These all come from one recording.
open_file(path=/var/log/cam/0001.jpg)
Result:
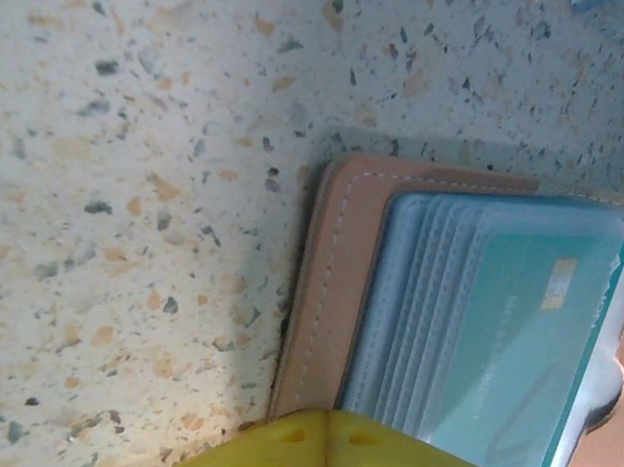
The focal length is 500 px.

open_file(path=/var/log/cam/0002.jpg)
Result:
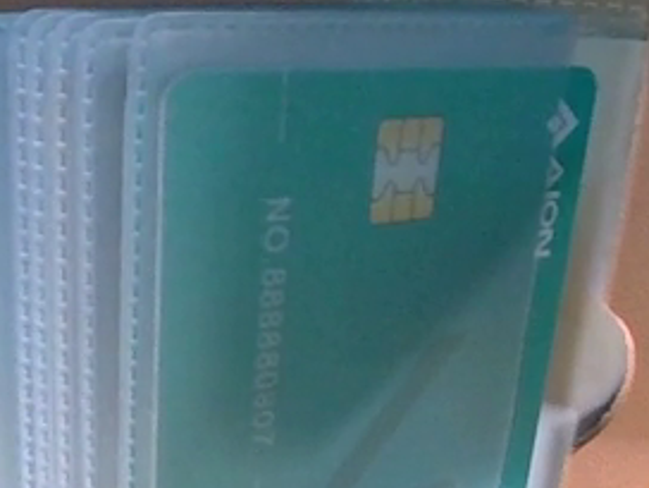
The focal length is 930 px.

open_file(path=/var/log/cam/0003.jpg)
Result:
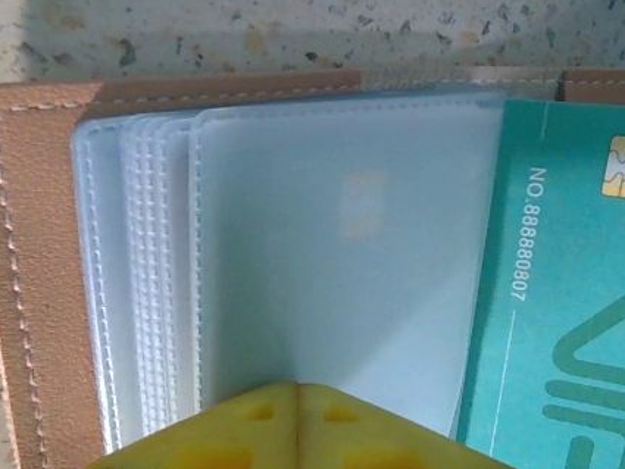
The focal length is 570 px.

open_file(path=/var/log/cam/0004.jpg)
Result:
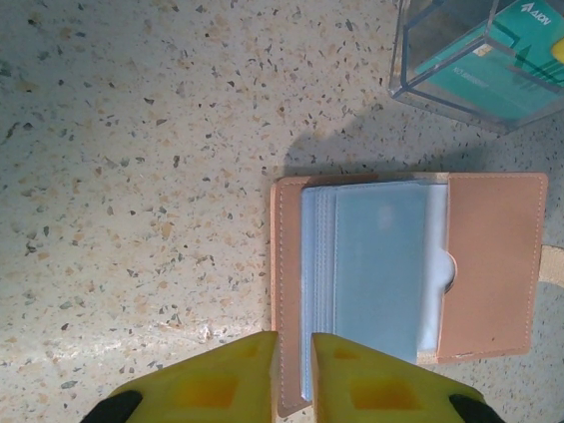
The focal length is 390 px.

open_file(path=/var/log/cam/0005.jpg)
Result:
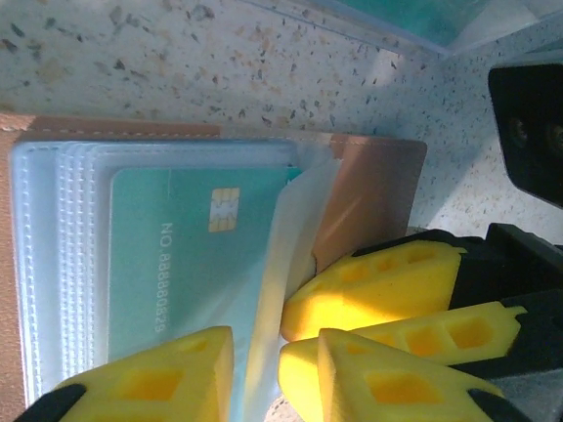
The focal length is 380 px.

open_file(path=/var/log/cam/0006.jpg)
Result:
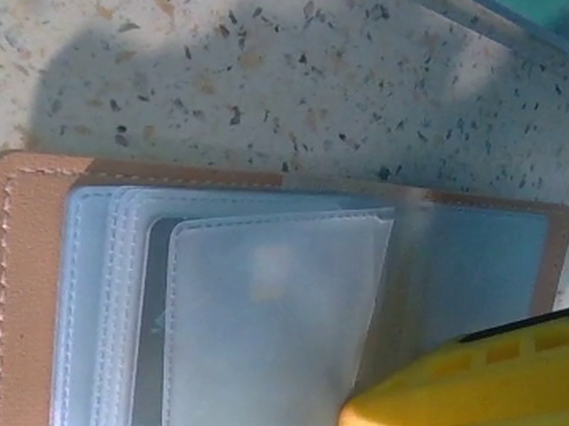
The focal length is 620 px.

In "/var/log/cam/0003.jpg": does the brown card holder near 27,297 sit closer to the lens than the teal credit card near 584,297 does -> yes
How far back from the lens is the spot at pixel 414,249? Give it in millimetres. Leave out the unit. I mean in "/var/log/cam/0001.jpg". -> 81
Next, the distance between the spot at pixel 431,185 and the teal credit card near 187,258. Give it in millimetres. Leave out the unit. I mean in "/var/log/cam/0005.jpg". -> 140
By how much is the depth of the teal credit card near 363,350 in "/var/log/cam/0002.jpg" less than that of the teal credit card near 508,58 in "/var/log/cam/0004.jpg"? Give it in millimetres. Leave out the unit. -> 63
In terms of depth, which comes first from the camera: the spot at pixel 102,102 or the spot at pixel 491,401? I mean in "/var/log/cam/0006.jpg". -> spot at pixel 102,102
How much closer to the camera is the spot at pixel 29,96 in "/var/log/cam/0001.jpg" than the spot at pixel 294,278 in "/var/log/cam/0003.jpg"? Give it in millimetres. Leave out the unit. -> 34
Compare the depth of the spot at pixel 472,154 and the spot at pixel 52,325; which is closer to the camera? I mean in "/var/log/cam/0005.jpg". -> spot at pixel 52,325
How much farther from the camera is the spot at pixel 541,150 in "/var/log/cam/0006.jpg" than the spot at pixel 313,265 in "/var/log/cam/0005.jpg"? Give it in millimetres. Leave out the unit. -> 60
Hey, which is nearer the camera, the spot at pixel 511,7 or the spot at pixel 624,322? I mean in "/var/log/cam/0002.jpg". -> spot at pixel 511,7
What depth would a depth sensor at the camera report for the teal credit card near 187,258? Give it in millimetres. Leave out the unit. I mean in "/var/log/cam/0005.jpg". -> 94
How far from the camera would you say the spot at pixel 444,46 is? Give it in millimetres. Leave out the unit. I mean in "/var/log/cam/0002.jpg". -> 96
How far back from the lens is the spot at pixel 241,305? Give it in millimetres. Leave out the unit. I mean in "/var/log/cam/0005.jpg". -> 112
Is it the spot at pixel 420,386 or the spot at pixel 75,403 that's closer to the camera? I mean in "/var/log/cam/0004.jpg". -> spot at pixel 420,386
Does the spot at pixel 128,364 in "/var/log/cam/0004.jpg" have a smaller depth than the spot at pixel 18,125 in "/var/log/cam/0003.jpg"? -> no
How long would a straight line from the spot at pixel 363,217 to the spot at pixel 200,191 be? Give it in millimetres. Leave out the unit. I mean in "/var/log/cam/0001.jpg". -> 26
